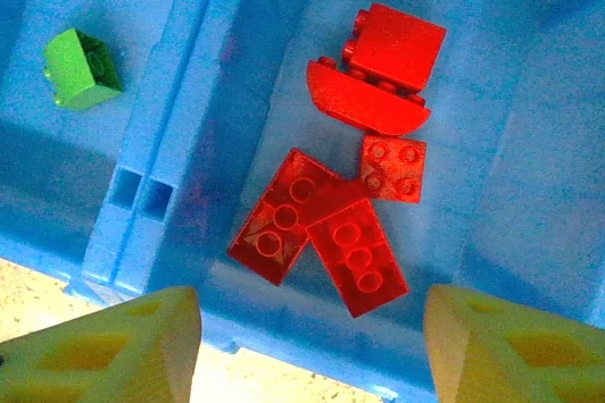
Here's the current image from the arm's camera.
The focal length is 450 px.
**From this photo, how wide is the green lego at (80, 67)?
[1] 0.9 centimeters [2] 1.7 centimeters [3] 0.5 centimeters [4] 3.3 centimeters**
4

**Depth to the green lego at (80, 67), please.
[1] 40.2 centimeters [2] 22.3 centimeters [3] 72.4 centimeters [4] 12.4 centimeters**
2

